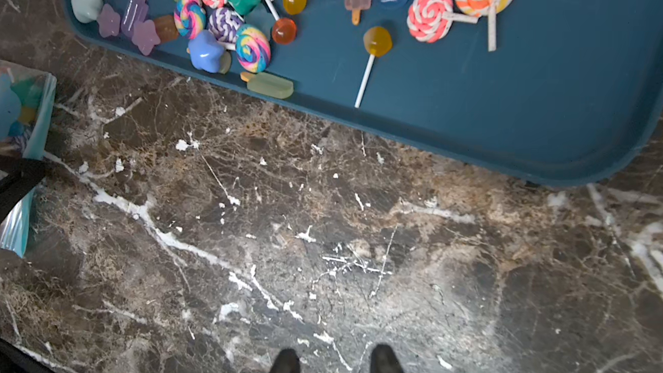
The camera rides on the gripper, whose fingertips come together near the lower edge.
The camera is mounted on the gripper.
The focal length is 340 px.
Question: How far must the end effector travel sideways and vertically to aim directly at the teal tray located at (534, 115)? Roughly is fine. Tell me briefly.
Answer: Move 10 centimetres right and 3 centimetres up.

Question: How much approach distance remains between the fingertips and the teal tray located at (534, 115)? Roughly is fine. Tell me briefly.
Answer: Around 10 centimetres forward.

